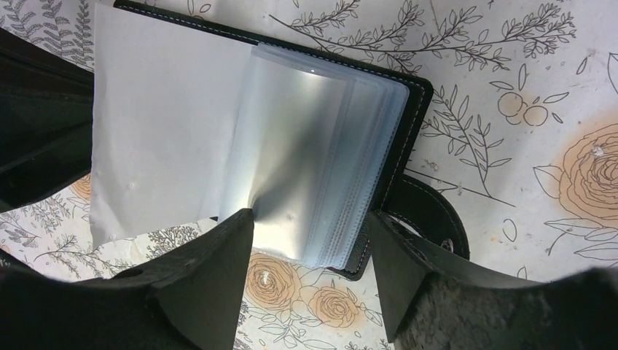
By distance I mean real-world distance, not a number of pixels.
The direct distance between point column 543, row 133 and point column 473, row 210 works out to 4 centimetres.
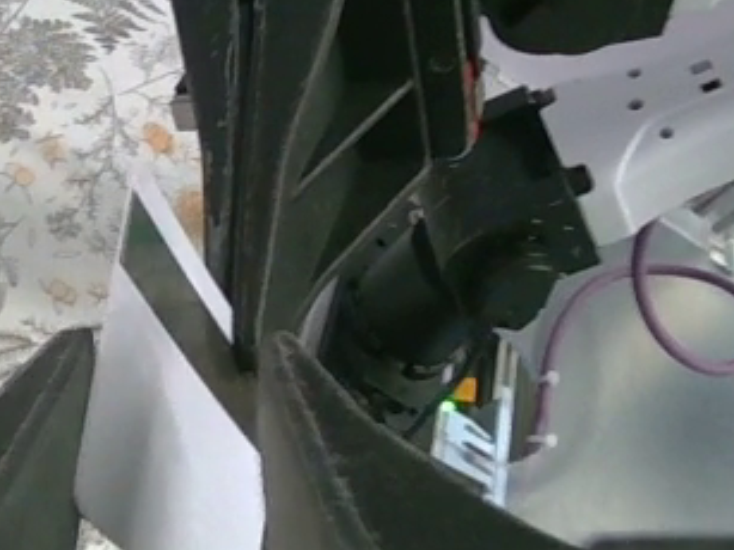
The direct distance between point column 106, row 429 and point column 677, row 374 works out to 62 centimetres.
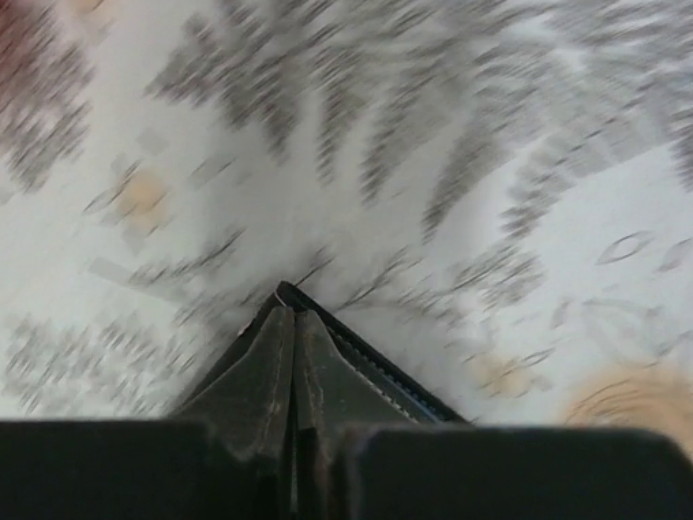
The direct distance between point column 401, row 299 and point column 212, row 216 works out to 6 centimetres.
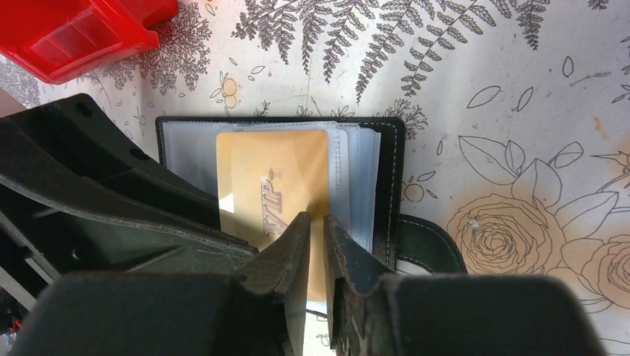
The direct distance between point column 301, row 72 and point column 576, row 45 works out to 11 centimetres.
